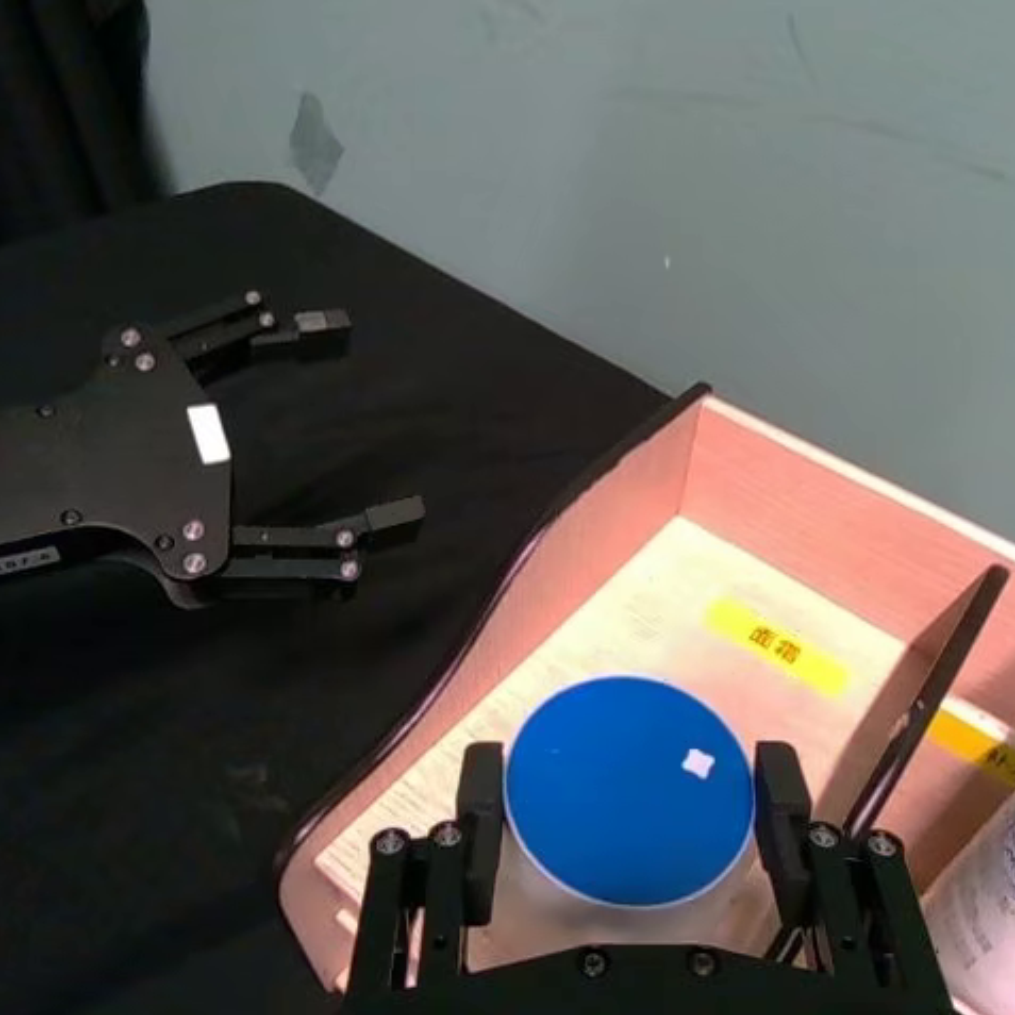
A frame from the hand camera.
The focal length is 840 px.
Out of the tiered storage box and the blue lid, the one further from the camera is the tiered storage box.
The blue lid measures 4.7 cm across.
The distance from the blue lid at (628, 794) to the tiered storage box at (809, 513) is 14.6 cm.
